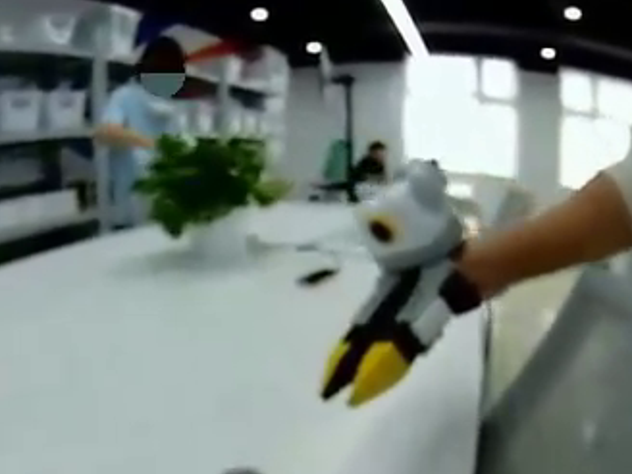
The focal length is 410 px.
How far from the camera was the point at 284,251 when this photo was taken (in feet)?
3.499

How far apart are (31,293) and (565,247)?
0.900m

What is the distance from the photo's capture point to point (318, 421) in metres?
0.365

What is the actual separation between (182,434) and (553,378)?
350mm

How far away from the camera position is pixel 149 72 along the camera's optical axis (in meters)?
1.774

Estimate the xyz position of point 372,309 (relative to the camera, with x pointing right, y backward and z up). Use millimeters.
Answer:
(48, -335, -59)

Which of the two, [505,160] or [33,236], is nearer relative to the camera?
[33,236]

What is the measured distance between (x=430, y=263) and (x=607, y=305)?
0.165 m

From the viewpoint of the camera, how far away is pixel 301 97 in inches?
221.28

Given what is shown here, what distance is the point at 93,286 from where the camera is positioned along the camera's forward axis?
759 millimetres

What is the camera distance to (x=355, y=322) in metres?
0.336

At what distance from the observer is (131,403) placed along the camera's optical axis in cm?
36.8

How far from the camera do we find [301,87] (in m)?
5.606

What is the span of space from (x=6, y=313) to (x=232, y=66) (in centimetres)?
367.7

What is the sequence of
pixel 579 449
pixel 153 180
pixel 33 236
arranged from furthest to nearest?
pixel 33 236 > pixel 153 180 > pixel 579 449

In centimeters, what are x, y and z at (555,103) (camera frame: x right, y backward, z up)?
(321.5, -459.1, 188.5)

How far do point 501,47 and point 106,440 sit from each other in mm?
5959

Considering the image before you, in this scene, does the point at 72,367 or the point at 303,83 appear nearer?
the point at 72,367

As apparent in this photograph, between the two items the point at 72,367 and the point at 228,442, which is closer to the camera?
the point at 228,442

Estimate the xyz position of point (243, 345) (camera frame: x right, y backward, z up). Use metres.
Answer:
(-0.095, -0.523, -0.144)

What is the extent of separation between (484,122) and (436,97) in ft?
2.385

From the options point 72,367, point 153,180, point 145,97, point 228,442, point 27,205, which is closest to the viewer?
point 228,442

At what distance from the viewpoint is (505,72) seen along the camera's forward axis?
15.817 feet
